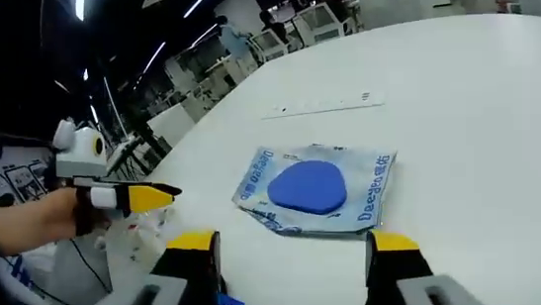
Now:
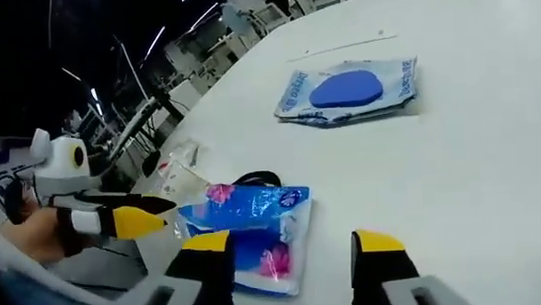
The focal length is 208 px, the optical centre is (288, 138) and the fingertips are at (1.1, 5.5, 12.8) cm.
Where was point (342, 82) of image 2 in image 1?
[304, 176]
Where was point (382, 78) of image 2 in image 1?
[349, 179]
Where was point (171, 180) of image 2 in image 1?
[135, 252]
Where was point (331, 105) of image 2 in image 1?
[288, 206]
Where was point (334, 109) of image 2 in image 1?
[290, 213]
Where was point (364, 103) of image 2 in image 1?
[322, 213]
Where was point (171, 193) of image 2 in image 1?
[137, 263]
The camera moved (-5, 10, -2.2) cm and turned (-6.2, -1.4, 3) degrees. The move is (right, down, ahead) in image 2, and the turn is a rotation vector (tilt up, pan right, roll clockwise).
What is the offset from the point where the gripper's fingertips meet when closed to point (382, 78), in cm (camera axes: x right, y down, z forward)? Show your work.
Match in image 1: (349, 179)
Lens distortion: too large to triangulate
Depth by eye ≈ 25.3 cm
Right of the camera ≈ 12.7 cm
Down from the camera ≈ -8.1 cm
Offset = (right, down, depth) − fingertips = (12.7, -8.1, 25.3) − (1.1, 5.5, 12.8) = (11.6, -13.6, 12.5) cm
Would the fingertips close on that exact spot? no
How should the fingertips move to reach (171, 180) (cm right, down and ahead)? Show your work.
Match in image 1: (135, 252)
Lens distortion: too large to triangulate
Depth by eye ≈ 26.8 cm
Right of the camera ≈ -17.2 cm
Down from the camera ≈ 6.2 cm
Offset = (right, down, depth) − fingertips = (-17.2, 6.2, 26.8) − (1.1, 5.5, 12.8) = (-18.3, 0.7, 14.0) cm
Would the fingertips close on that exact spot? no
